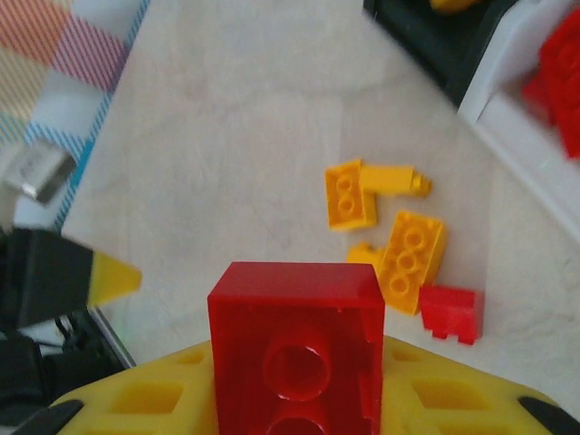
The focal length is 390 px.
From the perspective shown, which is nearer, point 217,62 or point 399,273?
point 399,273

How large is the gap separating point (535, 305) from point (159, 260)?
0.374 m

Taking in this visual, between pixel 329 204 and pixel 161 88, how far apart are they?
1.109 ft

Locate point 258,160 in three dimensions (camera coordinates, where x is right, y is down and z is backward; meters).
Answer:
(-0.031, -0.056, -0.379)

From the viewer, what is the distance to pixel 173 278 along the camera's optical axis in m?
0.431

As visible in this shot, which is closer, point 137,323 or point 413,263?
point 413,263

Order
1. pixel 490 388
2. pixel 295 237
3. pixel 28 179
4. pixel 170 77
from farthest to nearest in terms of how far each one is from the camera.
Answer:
1. pixel 170 77
2. pixel 295 237
3. pixel 28 179
4. pixel 490 388

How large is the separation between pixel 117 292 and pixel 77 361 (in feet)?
0.894

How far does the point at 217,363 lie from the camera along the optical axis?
7.4 centimetres

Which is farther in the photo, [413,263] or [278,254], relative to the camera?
[278,254]

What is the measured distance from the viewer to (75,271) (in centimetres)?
22.5

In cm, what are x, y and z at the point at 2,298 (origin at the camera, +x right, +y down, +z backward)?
(-16.3, 4.6, -21.7)

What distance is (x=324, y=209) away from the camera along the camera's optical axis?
324mm

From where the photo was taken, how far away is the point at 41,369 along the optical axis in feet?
1.333

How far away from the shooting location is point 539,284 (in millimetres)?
224

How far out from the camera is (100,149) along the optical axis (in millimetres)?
590

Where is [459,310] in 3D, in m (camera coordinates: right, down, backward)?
(0.098, 0.054, -0.221)

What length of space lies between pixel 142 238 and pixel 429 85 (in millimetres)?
371

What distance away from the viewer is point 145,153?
1.670 ft

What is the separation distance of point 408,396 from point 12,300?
0.236 m

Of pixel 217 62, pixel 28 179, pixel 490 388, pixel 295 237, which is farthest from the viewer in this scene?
pixel 217 62

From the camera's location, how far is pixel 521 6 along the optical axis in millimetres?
180

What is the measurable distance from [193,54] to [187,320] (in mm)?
322
